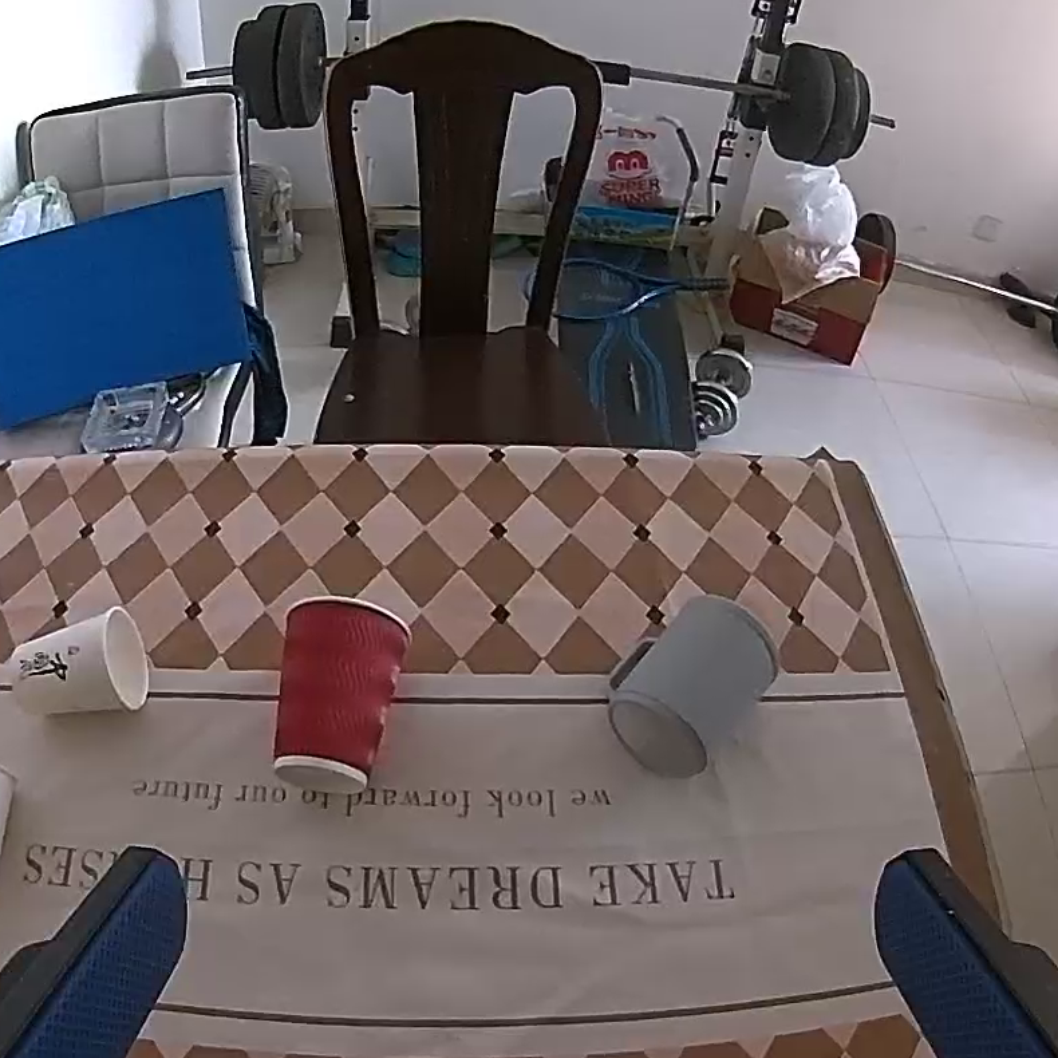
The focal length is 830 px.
Q: Scanning sideways across the image, starting from which edge, right or left, would the grey cup at (689, 683) turn up sooner? Return JSON.
A: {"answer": "right"}
Q: To crop this photo so the grey cup at (689, 683) stays in but the red ribbed cup at (347, 647) is cut off, which side should I trim from, left or right? Return JSON.
A: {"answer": "left"}
